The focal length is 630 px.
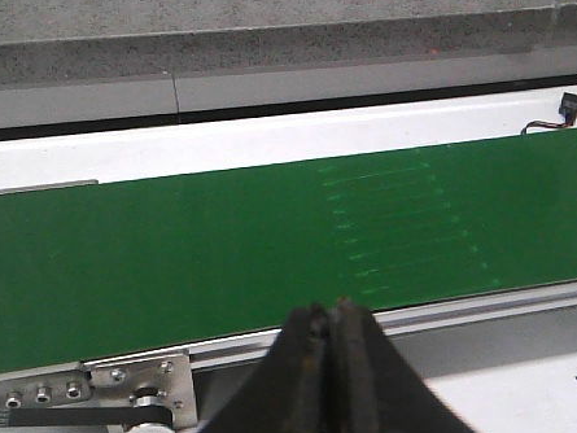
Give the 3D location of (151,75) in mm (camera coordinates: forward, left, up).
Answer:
(590, 125, 129)

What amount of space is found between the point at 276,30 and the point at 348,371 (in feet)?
1.726

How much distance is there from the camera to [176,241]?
1.313ft

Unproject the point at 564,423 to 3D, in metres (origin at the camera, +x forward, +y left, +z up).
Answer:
(0.378, -0.166, -0.124)

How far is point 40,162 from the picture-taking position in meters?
0.583

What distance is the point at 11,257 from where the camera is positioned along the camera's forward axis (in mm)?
394

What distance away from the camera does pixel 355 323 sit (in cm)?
9.7

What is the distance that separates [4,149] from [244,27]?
24.5 cm

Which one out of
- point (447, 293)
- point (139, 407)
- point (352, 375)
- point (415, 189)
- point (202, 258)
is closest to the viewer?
point (352, 375)

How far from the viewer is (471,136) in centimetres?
60.6

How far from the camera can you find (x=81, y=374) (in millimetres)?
334

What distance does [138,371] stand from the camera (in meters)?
0.342

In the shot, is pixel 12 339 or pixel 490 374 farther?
pixel 490 374

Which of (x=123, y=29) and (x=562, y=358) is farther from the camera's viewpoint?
(x=123, y=29)

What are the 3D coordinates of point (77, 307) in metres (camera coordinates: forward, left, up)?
(0.363, 0.117, -0.050)

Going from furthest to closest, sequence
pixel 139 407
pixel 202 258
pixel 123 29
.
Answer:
pixel 123 29 → pixel 202 258 → pixel 139 407

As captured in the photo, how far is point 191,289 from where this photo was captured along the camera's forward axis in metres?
0.371

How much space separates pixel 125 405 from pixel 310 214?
0.159 metres

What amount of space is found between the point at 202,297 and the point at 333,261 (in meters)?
0.080

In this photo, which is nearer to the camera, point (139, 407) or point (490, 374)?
point (139, 407)

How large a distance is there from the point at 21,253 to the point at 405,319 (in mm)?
233

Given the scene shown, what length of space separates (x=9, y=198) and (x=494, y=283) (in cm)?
31.6

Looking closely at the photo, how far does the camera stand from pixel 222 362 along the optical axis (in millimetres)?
353
